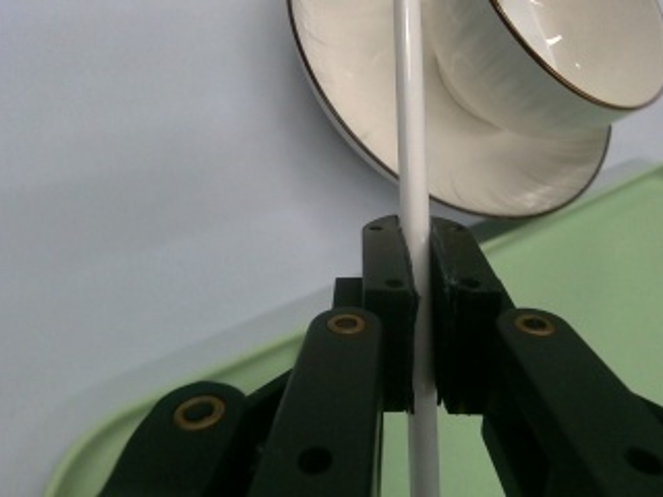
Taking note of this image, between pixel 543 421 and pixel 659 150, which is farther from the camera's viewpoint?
pixel 659 150

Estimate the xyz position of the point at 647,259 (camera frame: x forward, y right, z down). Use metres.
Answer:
(0.253, 0.189, 0.007)

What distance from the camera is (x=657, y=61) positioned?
19.4 centimetres

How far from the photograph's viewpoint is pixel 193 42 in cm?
19.6

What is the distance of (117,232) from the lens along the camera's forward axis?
16.7cm

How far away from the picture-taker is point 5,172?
0.161 meters

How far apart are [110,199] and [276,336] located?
0.079 metres

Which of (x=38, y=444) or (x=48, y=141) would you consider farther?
(x=48, y=141)

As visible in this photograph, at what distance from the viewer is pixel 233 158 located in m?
0.188

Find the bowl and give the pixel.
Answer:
(548, 63)

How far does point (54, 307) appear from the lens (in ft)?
0.509

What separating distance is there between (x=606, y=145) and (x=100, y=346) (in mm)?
246

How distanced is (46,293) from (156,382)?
47 mm

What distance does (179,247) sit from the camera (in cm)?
17.2

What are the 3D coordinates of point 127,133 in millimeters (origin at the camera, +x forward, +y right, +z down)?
(177, -78, -44)

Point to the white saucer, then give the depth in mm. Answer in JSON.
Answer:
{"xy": [361, 114], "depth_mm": 206}

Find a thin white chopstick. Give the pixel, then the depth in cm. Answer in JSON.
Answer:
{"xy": [411, 125], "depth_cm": 10.3}

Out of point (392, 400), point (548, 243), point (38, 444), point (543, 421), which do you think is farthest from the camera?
point (548, 243)

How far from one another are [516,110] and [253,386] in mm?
149

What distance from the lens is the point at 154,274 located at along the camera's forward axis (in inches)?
6.58
